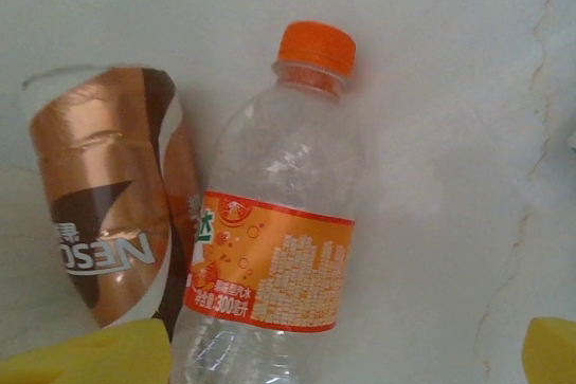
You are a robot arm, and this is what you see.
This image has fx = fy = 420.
Which direction, left or right, would the orange-capped bottle at pixel [273, 259] need to go to end up on the other side of the brown-labelled bottle at pixel [106, 227] as seen by the camera? Answer in JSON.
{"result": "left"}

Loading items starting from the right side of the image, is the orange-capped bottle at pixel [273, 259] loaded after or before the brown-labelled bottle at pixel [106, 227]? Answer in JSON.
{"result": "before"}

